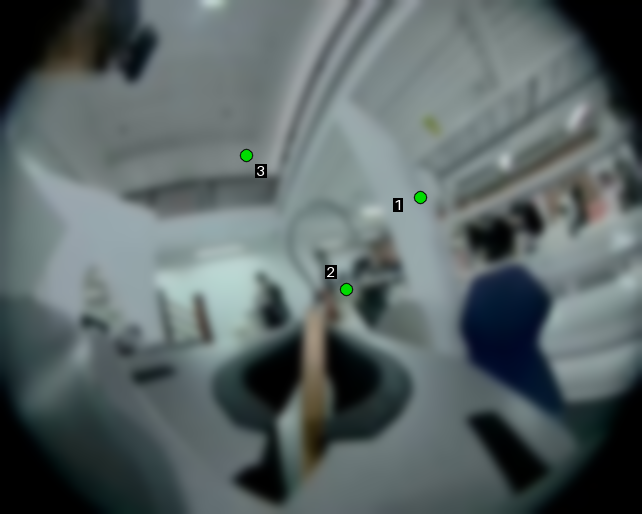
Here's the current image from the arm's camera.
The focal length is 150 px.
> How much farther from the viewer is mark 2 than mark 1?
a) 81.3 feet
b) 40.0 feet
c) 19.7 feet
c
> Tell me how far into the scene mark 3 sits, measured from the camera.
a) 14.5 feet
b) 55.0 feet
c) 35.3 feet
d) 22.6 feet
a
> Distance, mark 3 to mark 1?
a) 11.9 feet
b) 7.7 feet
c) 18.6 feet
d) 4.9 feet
c
